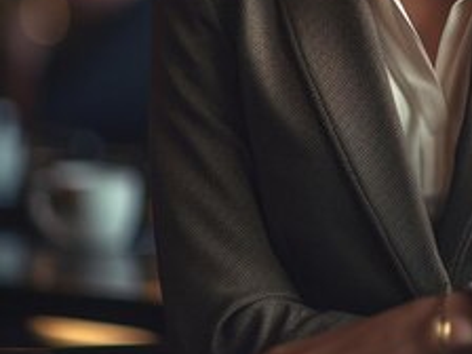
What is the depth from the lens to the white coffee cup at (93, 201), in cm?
318.2
